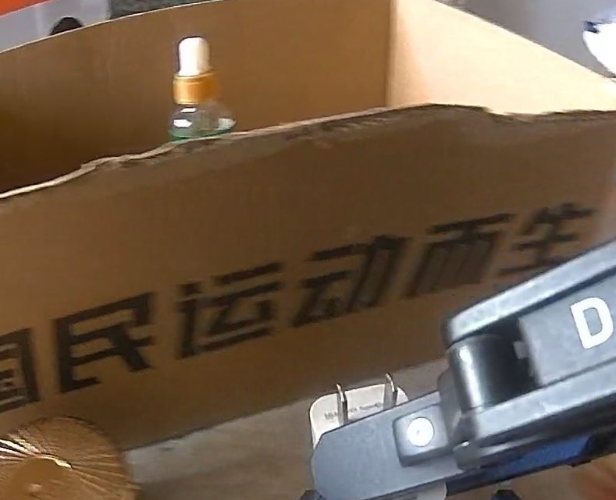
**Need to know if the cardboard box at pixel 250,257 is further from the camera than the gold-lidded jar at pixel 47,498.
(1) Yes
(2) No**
(1) Yes

